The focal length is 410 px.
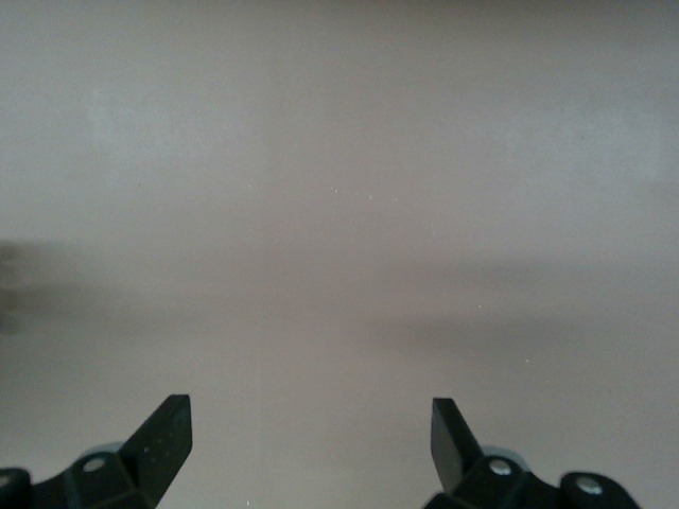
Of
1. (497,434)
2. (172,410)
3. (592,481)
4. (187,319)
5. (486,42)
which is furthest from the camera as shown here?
(497,434)

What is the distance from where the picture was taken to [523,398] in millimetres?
546

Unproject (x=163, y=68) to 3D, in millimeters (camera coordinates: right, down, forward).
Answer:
(-205, -216, 467)

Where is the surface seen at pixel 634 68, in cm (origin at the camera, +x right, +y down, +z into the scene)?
(34.5, -22.2, 48.0)

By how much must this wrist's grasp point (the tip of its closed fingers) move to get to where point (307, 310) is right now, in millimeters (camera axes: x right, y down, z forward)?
(-33, 8, 355)

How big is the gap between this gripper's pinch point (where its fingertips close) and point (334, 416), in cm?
40.9

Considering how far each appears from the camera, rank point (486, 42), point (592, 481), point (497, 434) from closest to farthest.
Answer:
point (592, 481) → point (486, 42) → point (497, 434)

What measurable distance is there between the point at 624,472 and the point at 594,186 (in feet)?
1.319

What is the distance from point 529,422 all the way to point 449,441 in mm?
513

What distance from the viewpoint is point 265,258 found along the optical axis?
50.7 centimetres

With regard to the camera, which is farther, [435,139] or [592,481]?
[435,139]

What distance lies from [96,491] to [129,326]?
1.548 feet

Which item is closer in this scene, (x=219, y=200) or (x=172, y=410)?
(x=172, y=410)

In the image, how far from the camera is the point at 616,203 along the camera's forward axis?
1.660 ft

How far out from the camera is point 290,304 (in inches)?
20.36

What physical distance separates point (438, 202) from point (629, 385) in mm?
364

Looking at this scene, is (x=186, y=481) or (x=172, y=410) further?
(x=186, y=481)

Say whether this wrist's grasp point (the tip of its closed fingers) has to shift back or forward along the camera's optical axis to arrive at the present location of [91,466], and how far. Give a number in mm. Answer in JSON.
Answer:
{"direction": "back", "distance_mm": 61}

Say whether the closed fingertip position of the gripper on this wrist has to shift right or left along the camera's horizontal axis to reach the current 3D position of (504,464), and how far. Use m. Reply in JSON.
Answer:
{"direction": "right", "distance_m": 0.052}

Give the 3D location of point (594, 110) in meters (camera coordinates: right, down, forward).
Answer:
(0.302, -0.174, 0.487)

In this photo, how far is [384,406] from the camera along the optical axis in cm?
54.3

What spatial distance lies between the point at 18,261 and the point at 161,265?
0.575ft

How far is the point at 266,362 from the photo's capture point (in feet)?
1.735

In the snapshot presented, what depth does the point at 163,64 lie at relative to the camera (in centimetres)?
46.7

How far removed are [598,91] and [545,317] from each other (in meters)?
0.282

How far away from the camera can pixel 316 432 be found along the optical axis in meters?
0.546

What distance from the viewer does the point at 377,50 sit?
470 mm
